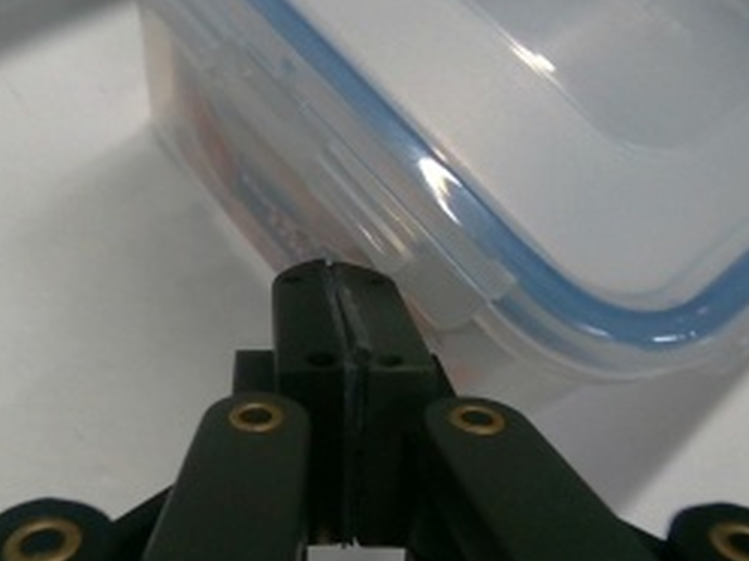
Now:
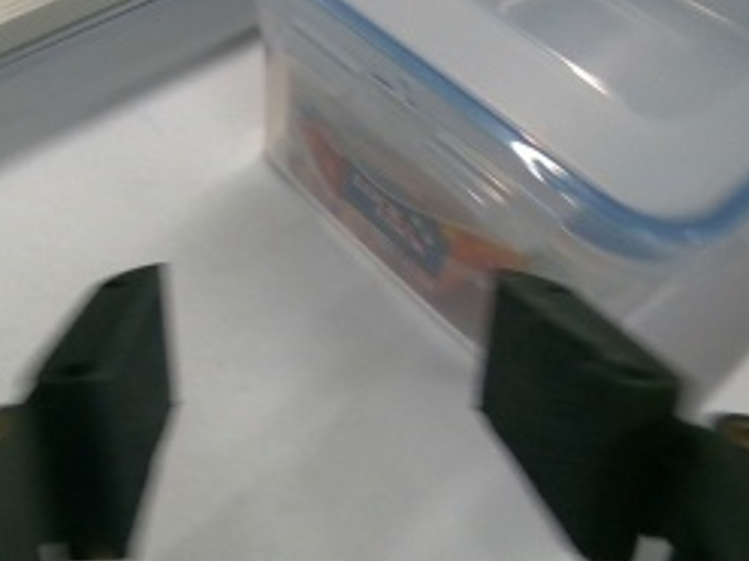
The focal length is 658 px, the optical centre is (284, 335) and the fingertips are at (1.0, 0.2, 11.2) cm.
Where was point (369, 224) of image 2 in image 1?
[263, 232]
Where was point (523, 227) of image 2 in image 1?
[435, 293]
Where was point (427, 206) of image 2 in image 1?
[323, 232]
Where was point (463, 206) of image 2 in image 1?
[360, 249]
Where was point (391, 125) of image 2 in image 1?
[272, 121]
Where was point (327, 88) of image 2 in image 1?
[194, 60]
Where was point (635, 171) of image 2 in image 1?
[592, 224]
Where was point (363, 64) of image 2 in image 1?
[238, 32]
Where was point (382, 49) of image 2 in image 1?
[264, 11]
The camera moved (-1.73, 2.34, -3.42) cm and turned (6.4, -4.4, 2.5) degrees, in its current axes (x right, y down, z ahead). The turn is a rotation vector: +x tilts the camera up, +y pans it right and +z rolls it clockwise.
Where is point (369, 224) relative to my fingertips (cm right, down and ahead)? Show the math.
Same point in image 1: (263, 232)
Lens distortion: small
Corrected for the turn = (263, 232) rotated by (-6.4, 4.4, -2.5) degrees = (311, 306)
Shift in y = 306 − 224 = 82 px
Pixels from centre = 306 − 335 = -29 px
Depth = (focal length × move down − pixels from centre × move ahead) ÷ shift = (658 × 2.34 − (-29) × (-3.42)) ÷ 82 = (1539.72 − 99.18) ÷ 82 = 1440.54 ÷ 82 = 17.6 cm
Right of the camera = (x − centre x) × depth ÷ focal length = (369 − 284) × 17.6 ÷ 658 = 2.3 cm
Down from the camera = (y − centre y) × depth ÷ focal length = (224 − 335) × 17.6 ÷ 658 = -3.0 cm
From the fingertips = (right, down, depth) − fingertips = (2.3, -3.0, 17.6) − (1.0, 0.2, 11.2) = (1.3, -3.2, 6.4) cm
Is that point where the fingertips would close? no
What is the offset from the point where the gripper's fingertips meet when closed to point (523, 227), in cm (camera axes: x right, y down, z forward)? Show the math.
Same point in image 1: (435, 293)
Lens distortion: small
Corrected for the turn = (435, 293) rotated by (-6.4, 4.4, -2.5) degrees = (489, 359)
Shift in y = 359 − 227 = 132 px
Pixels from centre = 359 − 335 = 24 px
Depth = (focal length × move down − pixels from centre × move ahead) ÷ shift = (658 × 2.34 − 24 × (-3.42)) ÷ 132 = (1539.72 − (-82.08)) ÷ 132 = 1621.8 ÷ 132 = 12.3 cm
Right of the camera = (x − centre x) × depth ÷ focal length = (523 − 284) × 12.3 ÷ 658 = 4.5 cm
Down from the camera = (y − centre y) × depth ÷ focal length = (227 − 335) × 12.3 ÷ 658 = -2.0 cm
From the fingertips = (right, down, depth) − fingertips = (4.5, -2.0, 12.3) − (1.0, 0.2, 11.2) = (3.5, -2.2, 1.1) cm
Is that point where the fingertips would close? no
